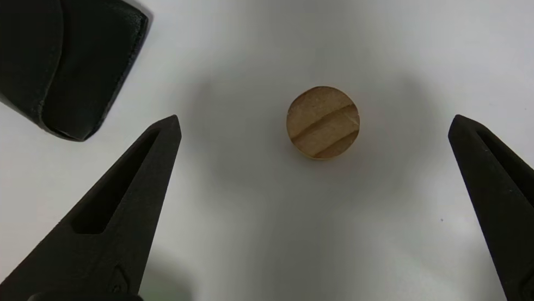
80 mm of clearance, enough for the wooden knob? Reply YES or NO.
YES.
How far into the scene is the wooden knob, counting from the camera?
Roughly 163 mm.
